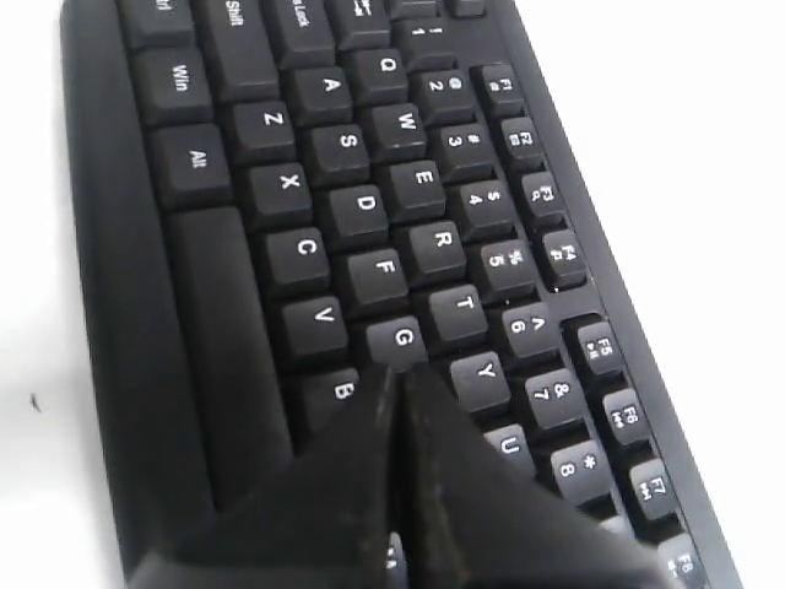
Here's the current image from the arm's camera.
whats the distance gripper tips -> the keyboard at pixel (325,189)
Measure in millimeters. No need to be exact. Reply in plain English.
The gap between the jaw tips and the keyboard at pixel (325,189) is about 75 millimetres.
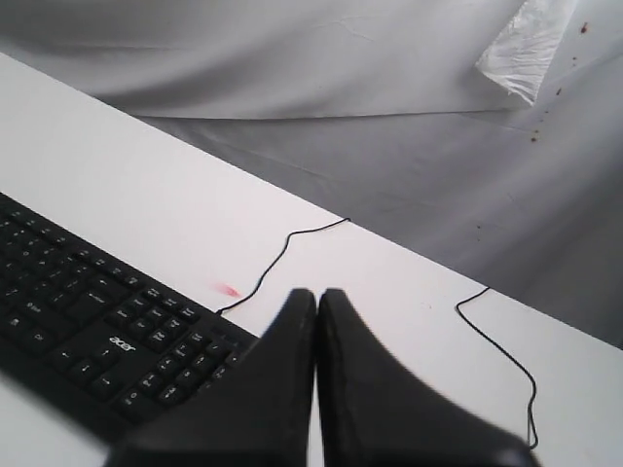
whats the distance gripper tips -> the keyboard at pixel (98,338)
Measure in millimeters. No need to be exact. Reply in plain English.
The gap between the jaw tips and the keyboard at pixel (98,338) is about 310 millimetres.
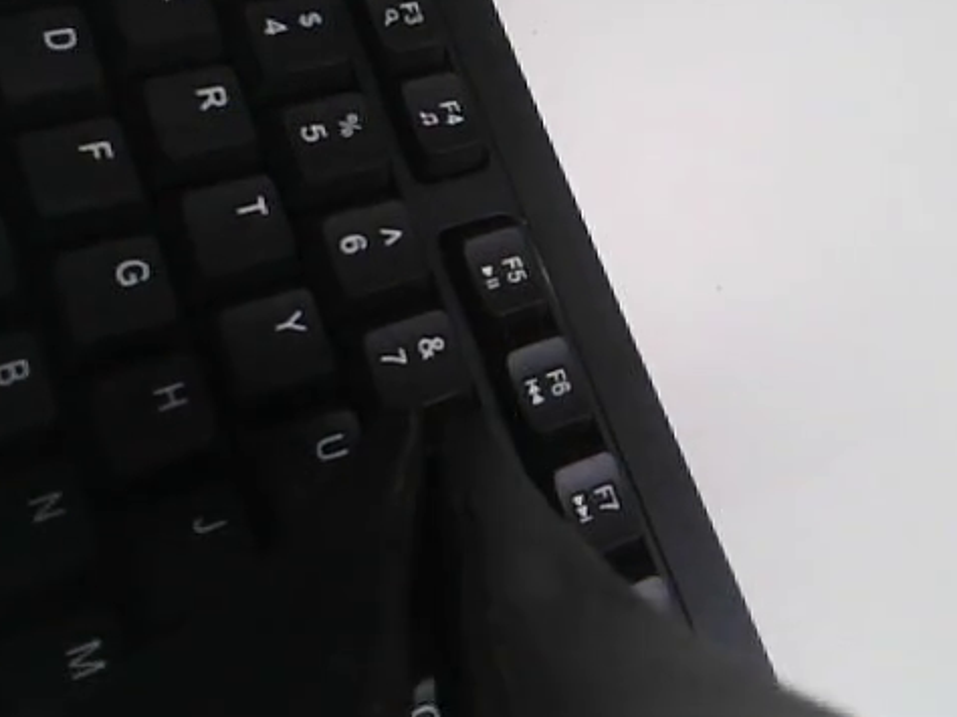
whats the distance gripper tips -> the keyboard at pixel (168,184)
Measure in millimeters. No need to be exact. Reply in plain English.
The gap between the jaw tips and the keyboard at pixel (168,184) is about 67 millimetres.
